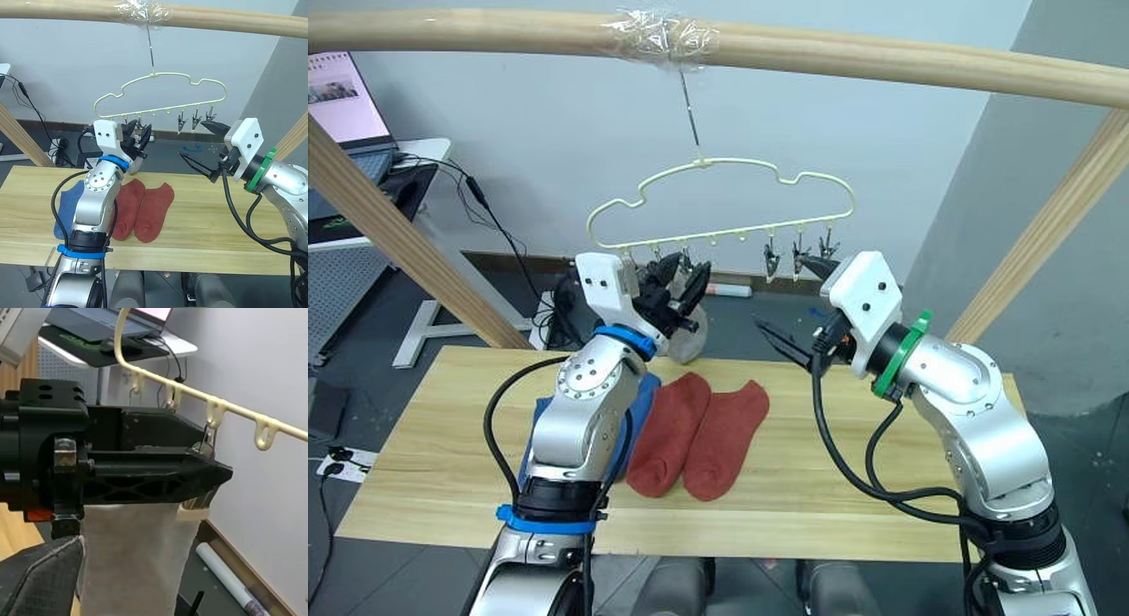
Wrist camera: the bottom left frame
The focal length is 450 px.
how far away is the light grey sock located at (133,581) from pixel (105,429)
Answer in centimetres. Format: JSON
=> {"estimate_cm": 12.7}
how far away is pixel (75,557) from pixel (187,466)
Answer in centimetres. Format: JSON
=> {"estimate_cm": 12.2}
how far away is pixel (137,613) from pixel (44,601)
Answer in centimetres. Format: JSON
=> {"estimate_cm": 28.1}
